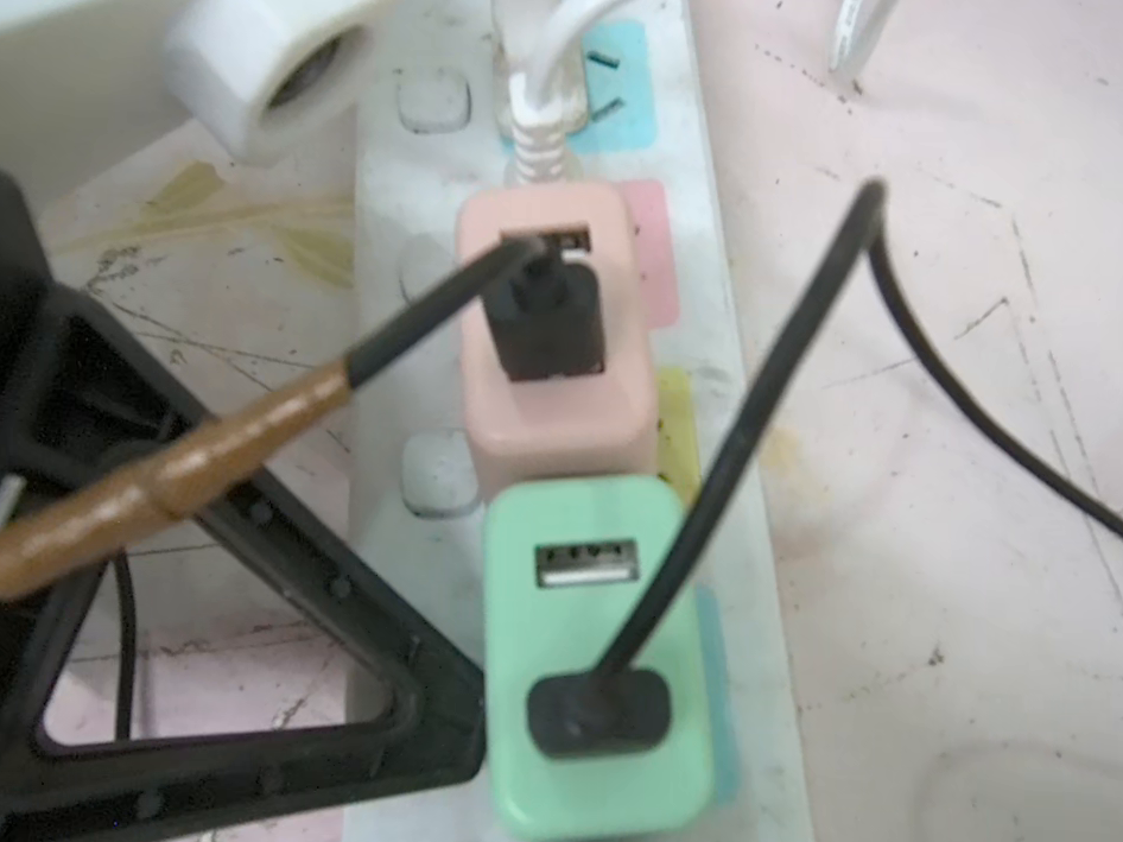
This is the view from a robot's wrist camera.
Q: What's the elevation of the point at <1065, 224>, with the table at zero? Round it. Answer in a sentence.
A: The point at <1065, 224> is 0 centimetres above the table.
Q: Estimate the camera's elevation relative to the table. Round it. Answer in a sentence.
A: The lens's height over the table is 17 centimetres.
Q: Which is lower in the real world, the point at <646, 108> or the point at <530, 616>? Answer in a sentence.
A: Of the point at <646, 108> and the point at <530, 616>, the point at <646, 108> is lower.
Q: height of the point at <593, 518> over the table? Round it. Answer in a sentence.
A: The point at <593, 518> is 7 centimetres above the table.
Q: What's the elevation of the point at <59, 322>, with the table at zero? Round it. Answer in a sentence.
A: Measured up from the table, the point at <59, 322> is at 8 centimetres.
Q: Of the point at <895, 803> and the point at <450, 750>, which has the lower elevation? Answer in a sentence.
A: The one that's lower is the point at <895, 803>.
